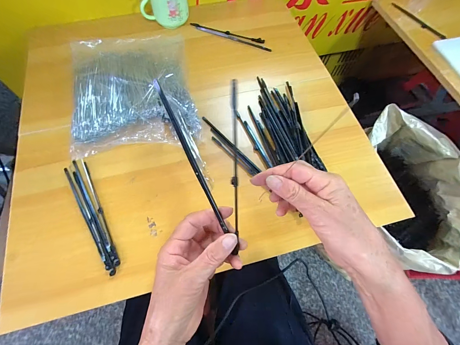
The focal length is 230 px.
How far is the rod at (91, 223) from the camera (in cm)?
34.6
